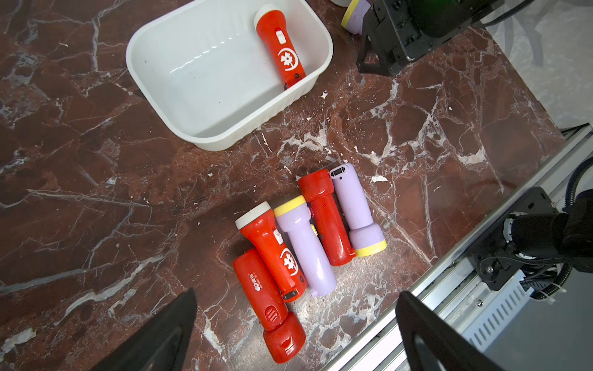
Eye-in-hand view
Determine whether the spot at (427,198) or the spot at (502,66) is closer to the camera.
[A] the spot at (502,66)
[B] the spot at (427,198)
B
Report the depth value at the spot at (497,272).
[A] 324 mm
[B] 1010 mm
[C] 1784 mm
[D] 572 mm
A
I need to know which is nearer the camera, the spot at (185,38) or the spot at (515,147).
[A] the spot at (185,38)
[B] the spot at (515,147)
A
Is the distance from the camera to the spot at (540,68) greater than the distance to the spot at (411,83)?
[A] Yes
[B] No
A
